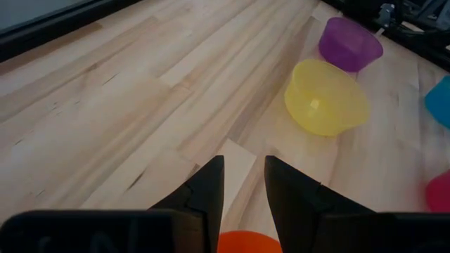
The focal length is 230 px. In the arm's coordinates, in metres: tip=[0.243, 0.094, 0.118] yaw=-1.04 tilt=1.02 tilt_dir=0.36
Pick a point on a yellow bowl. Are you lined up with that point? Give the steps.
Yellow bowl: at (325, 100)
Going straight down, the gripper lands at: (200, 232)
Gap right in the image ≈ 0.187 m
Gap up in the image ≈ 0.203 m
Image right, in the arm's axes = (cos(yaw), sin(yaw)) = (cos(-1.04), sin(-1.04)) = (0.506, -0.862)
Image up, in the arm's axes = (-sin(yaw), cos(yaw)) = (0.862, 0.506)
Move = gap right × image right + gap up × image up = 0.187 × (0.506, -0.862) + 0.203 × (0.862, 0.506) = (0.270, -0.058) m
Goal = tip + move = (0.243, 0.094) + (0.270, -0.058) = (0.513, 0.036) m
Distance to move = √(0.270² + (-0.058)²) = 0.276 m
Lined up (within 0.02 m)? 0.276 ≥ 0.02, so no
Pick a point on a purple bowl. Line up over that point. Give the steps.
Purple bowl: at (350, 48)
Going straight down, the gripper lands at: (200, 232)
Gap right in the image ≈ 0.247 m
Gap up in the image ≈ 0.316 m
Image right, in the arm's axes = (cos(yaw), sin(yaw)) = (cos(-1.04), sin(-1.04)) = (0.506, -0.862)
Image up, in the arm's axes = (-sin(yaw), cos(yaw)) = (0.862, 0.506)
Move = gap right × image right + gap up × image up = 0.247 × (0.506, -0.862) + 0.316 × (0.862, 0.506) = (0.397, -0.053) m
Goal = tip + move = (0.243, 0.094) + (0.397, -0.053) = (0.640, 0.041) m
Distance to move = √(0.397² + (-0.053)²) = 0.401 m
Lined up already (within 0.02 m)? 0.401 ≥ 0.02, so no
